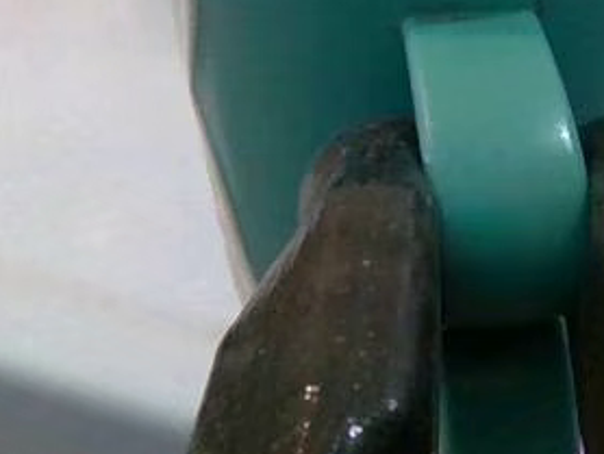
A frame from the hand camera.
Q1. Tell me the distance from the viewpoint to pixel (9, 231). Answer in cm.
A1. I'd estimate 30.8 centimeters.

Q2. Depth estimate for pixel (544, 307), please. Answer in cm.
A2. I'd say 7.8 centimeters.

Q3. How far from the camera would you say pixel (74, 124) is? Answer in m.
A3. It's roughly 0.386 meters from the lens.

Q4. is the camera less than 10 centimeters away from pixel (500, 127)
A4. yes

